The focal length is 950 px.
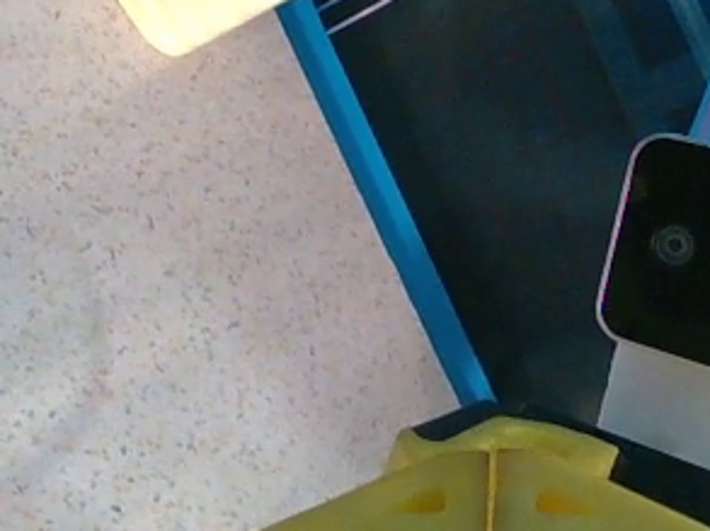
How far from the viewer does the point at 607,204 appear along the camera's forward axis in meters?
0.640

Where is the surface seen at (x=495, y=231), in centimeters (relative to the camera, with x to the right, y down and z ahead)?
(10.2, -2.5, 68.1)

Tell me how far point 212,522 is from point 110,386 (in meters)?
0.073

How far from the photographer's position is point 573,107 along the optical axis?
24.92 inches

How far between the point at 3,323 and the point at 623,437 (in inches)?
10.05

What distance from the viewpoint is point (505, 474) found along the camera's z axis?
0.085m

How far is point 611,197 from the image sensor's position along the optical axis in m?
0.638

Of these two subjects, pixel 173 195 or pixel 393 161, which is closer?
pixel 173 195

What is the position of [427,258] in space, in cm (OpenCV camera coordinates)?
(5.4, -0.6, 70.3)

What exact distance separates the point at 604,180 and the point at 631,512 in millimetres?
585

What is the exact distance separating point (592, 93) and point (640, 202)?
1.533 ft

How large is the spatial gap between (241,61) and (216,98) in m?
0.046

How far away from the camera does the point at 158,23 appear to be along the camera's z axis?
493 millimetres

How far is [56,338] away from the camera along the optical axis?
386 millimetres

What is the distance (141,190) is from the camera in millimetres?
456

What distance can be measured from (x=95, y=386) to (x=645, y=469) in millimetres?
270

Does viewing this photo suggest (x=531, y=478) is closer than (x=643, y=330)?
Yes

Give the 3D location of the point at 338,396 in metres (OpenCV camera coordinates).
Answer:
(-0.008, 0.070, 0.529)

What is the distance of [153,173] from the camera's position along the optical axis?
468 millimetres

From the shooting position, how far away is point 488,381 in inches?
28.01

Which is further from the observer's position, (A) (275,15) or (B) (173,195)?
(A) (275,15)

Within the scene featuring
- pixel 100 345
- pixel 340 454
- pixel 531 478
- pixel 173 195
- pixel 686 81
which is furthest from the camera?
pixel 686 81

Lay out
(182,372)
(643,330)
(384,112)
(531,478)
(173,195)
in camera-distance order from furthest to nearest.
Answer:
1. (384,112)
2. (173,195)
3. (182,372)
4. (643,330)
5. (531,478)
